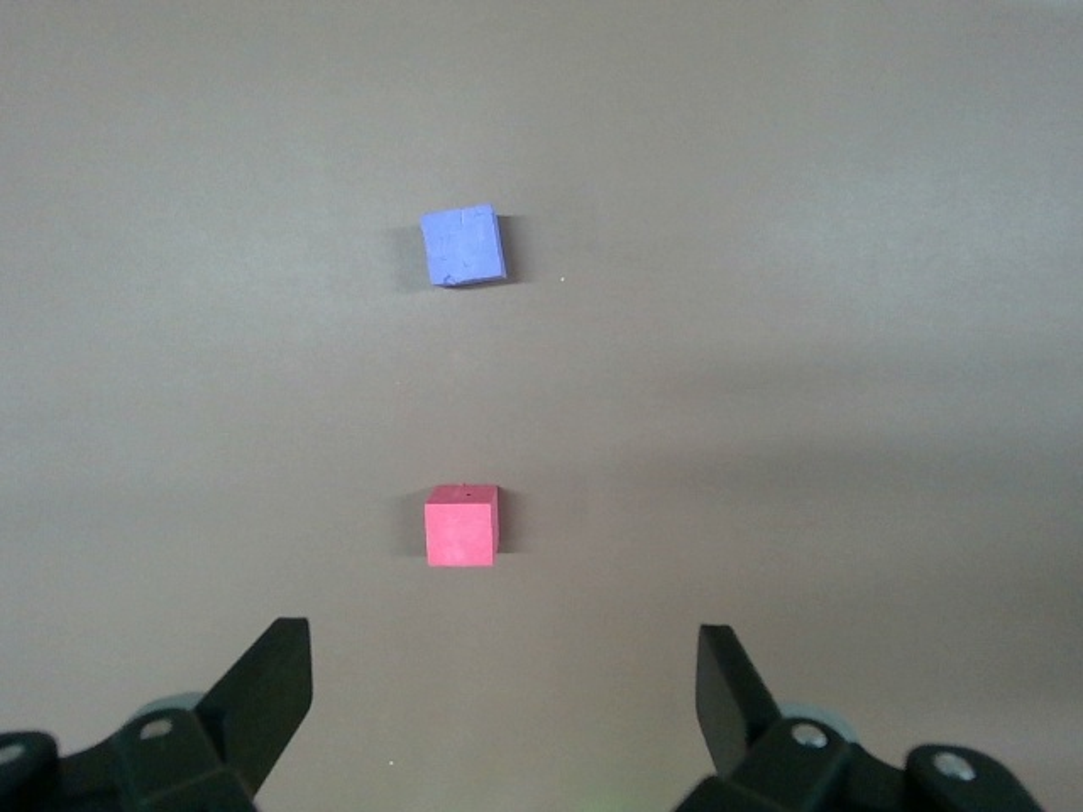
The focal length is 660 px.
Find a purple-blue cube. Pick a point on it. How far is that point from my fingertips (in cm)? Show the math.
Where the fingertips would meet: pixel (505, 661), depth ≈ 16.4 cm
Purple-blue cube: pixel (461, 249), depth ≈ 54.6 cm
Forward = object depth - fingertip depth = 54.6 - 16.4 = 38.2 cm
Right of the fingertips ≈ -6.1 cm
Down from the fingertips ≈ -19.9 cm
Total distance = √(forward² + right² + down²) = √(38.2² + (-6.1)² + (-19.9)²) = 43.5 cm
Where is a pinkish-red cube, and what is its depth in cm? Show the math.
Location: (461, 526)
Opposite edges: (461, 484), (461, 567)
Apparent size = 567 - 484 = 83 px
Actual size ≈ 7.7 cm
Distance from the camera = focal length × actual size / apparent size = 660 × 7.7 / 83 = 61.2 cm
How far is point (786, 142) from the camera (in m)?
0.585
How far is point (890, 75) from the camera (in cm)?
57.5
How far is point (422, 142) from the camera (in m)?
0.587
